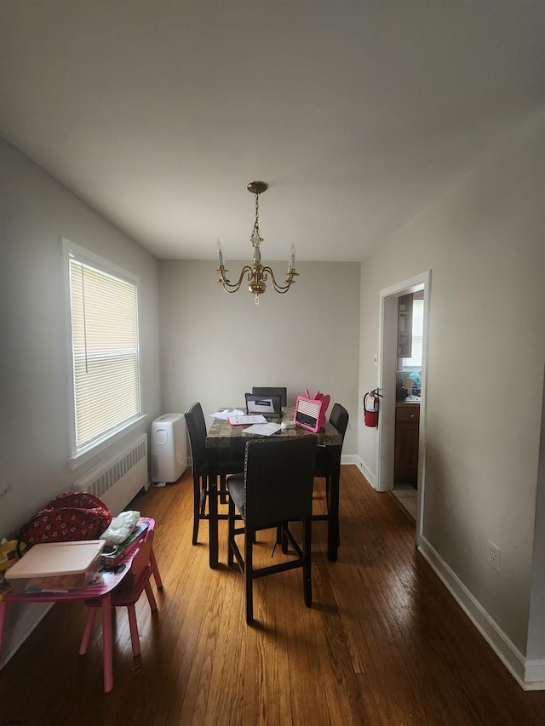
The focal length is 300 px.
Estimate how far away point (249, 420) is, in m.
2.270
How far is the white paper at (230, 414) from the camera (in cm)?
254.3
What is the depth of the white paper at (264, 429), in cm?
208.6
